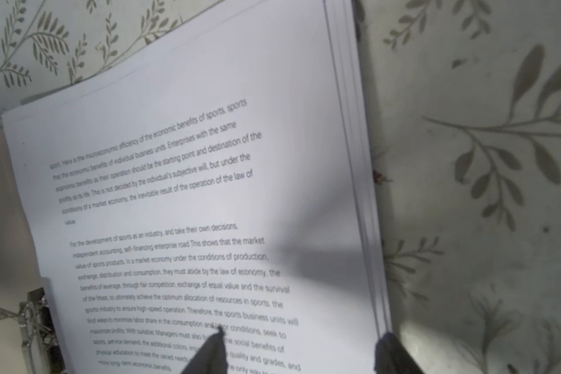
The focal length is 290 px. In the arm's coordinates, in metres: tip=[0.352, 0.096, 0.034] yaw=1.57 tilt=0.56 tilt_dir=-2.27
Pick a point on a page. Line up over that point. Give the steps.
Page: pixel (186, 183)
Going straight down, the gripper lands at: (327, 312)
Offset right in the image ≈ -0.069 m
Offset up in the image ≈ 0.045 m
Image right, in the arm's axes = (cos(yaw), sin(yaw)) = (cos(1.57), sin(1.57)) = (0.001, 1.000)
Image up, in the arm's axes = (-sin(yaw), cos(yaw)) = (-1.000, 0.001)
Move = offset right · image right + offset up · image up = -0.069 · (0.001, 1.000) + 0.045 · (-1.000, 0.001) = (-0.045, -0.069) m
Target = tip + move = (0.352, 0.096) + (-0.045, -0.069) = (0.307, 0.027) m
Length of the move = √((-0.045)² + (-0.069)²) = 0.082 m
Lined up before moving (within 0.02 m)? 0.082 ≥ 0.02, so no
